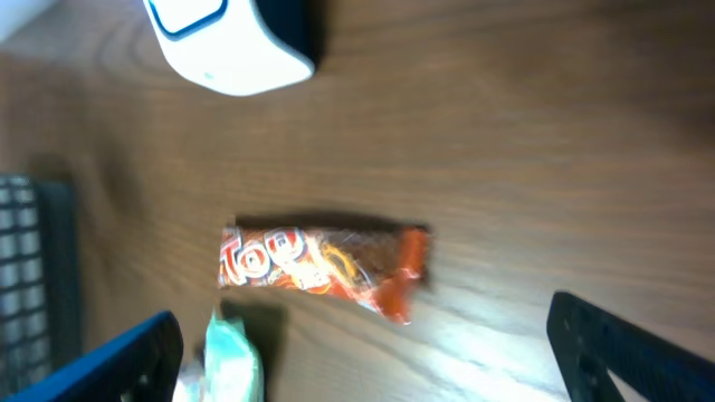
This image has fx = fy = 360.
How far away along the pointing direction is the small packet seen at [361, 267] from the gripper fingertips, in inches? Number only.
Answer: 3.9
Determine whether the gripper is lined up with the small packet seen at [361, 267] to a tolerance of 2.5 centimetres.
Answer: Nope.
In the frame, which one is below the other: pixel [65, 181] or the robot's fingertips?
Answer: The robot's fingertips.
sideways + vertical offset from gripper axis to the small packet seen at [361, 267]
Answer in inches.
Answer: right 0.1, down 1.9
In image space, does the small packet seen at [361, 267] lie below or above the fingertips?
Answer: Above.
